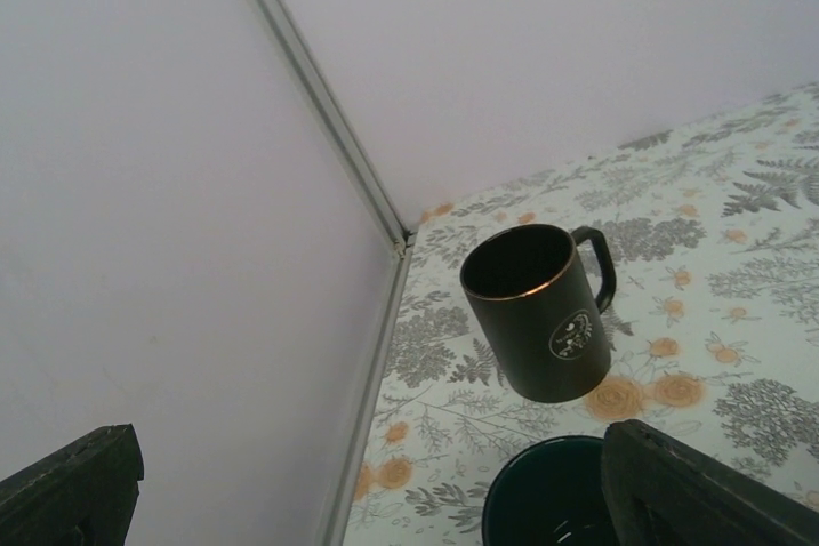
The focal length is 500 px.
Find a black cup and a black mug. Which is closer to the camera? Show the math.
Black cup: pixel (546, 508), depth ≈ 27.8 cm
Black mug: pixel (536, 306), depth ≈ 32.1 cm
Comparison: 27.8 < 32.1
Answer: black cup
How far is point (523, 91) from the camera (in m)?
0.598
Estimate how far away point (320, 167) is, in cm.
61.7
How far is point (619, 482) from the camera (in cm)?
8.7
